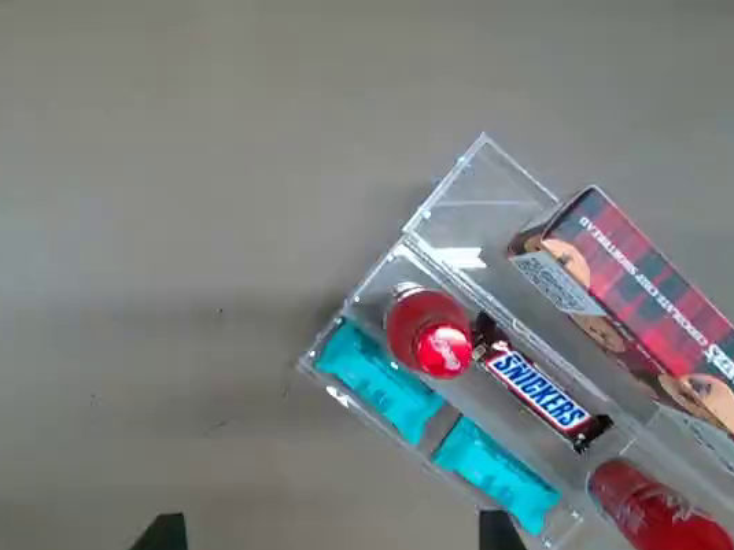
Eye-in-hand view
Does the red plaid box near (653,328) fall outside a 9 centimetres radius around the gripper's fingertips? Yes
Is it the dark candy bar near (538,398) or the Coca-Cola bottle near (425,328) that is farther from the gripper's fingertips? The dark candy bar
